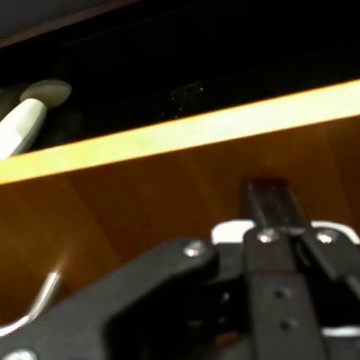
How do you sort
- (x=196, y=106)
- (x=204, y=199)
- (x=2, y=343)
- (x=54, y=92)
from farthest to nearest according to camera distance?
(x=54, y=92) → (x=196, y=106) → (x=204, y=199) → (x=2, y=343)

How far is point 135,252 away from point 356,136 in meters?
0.090

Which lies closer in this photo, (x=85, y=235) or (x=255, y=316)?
(x=255, y=316)

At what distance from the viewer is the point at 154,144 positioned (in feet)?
0.557

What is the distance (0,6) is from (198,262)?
31.0 cm

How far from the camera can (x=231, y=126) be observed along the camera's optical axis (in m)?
0.162

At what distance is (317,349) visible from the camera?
0.273 feet

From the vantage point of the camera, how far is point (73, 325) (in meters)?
0.095

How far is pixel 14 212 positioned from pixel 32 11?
0.694ft

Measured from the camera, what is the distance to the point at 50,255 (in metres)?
0.204

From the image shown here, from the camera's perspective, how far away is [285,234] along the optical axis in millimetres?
131

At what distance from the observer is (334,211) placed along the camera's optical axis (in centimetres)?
16.6

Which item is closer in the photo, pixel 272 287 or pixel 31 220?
pixel 272 287

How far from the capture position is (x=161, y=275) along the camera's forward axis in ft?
0.360

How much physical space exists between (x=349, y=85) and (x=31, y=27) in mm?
274

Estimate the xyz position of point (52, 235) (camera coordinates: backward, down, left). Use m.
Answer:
(-0.197, 0.021, 0.048)

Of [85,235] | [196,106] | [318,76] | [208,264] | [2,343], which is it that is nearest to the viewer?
[2,343]

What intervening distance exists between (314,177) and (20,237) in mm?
113

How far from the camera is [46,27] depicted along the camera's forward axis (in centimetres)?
36.3

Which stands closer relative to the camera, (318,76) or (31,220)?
(31,220)

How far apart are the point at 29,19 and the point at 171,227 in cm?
24.3

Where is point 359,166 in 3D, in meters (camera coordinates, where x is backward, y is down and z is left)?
(-0.154, -0.004, -0.053)

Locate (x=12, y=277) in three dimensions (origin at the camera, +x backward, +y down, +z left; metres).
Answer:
(-0.216, 0.040, 0.069)
